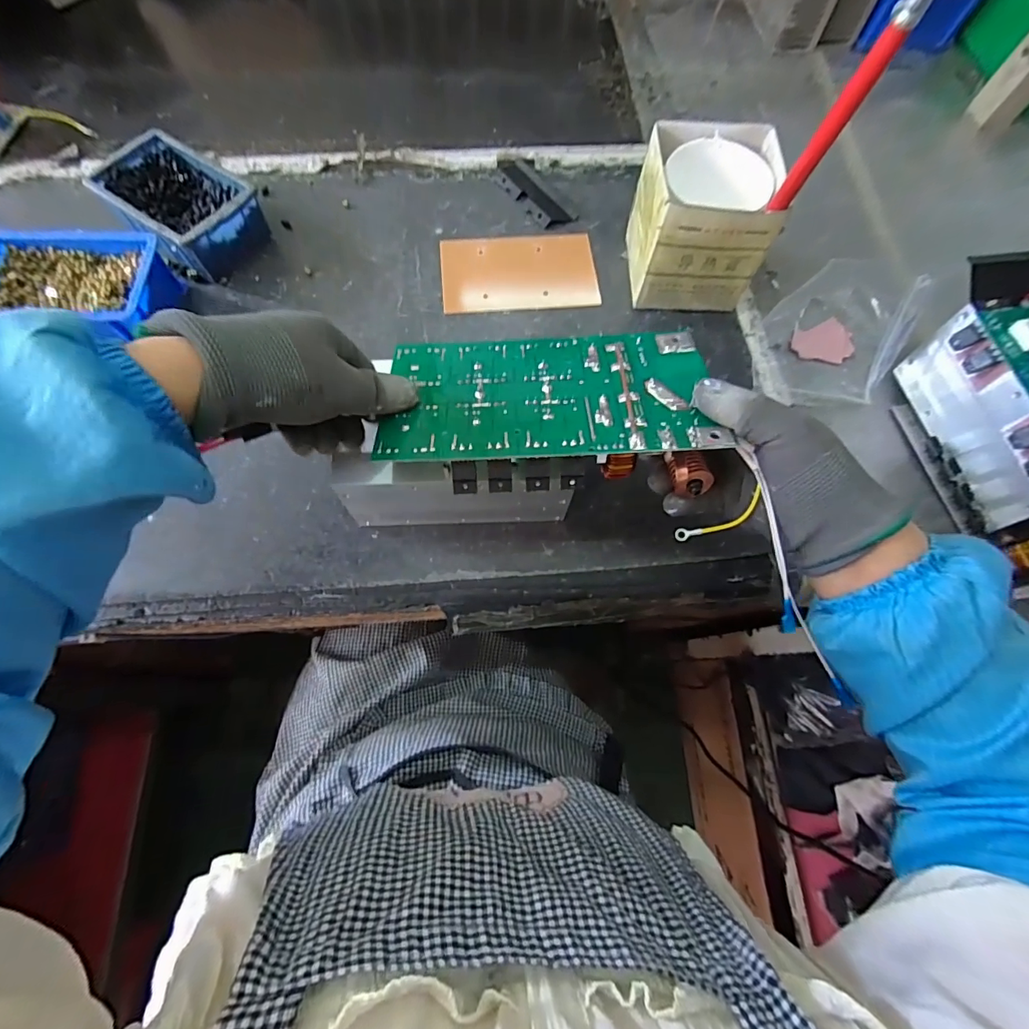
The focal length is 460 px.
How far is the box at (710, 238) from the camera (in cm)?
45.5
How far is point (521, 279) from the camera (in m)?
0.492
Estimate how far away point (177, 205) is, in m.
0.442
